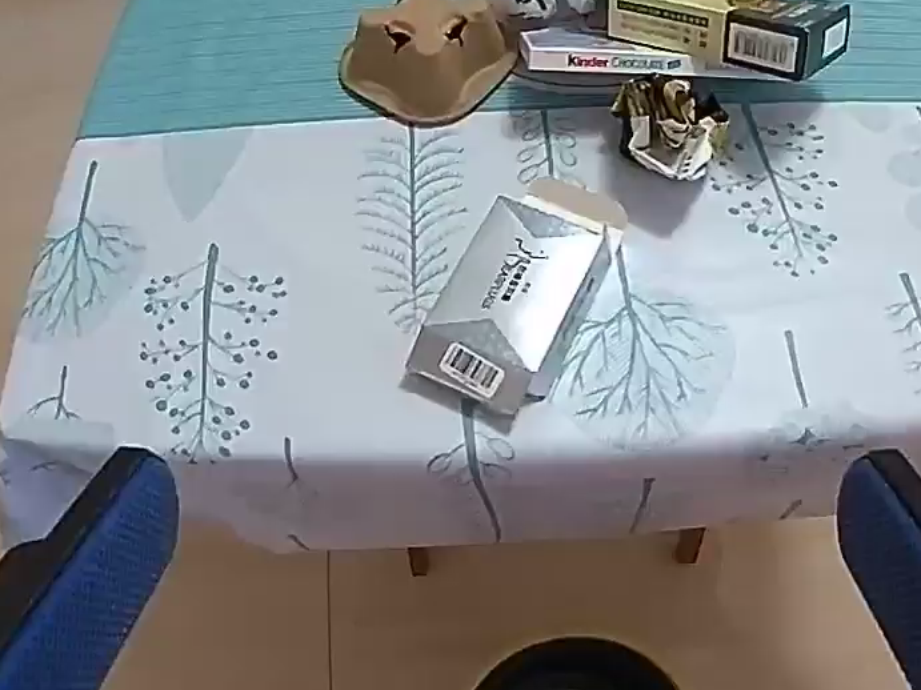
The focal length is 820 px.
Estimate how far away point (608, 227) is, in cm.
45.9
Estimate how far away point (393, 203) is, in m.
0.47
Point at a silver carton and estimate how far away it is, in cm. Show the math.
Location: (512, 308)
Endpoints: (466, 399), (559, 206)
Size in the image = sqrt((559 - 466)^2 + (399 - 206)^2) = 214 px
Physical size ≈ 11.7 cm
Distance from the camera = focal length * physical size / size in the image = 820 * 11.7 / 214 = 44.8 cm
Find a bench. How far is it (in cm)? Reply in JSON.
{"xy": [183, 394], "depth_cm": 40.4}
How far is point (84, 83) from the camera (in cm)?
148.1
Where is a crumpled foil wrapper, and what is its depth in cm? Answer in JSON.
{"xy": [672, 124], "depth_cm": 44.4}
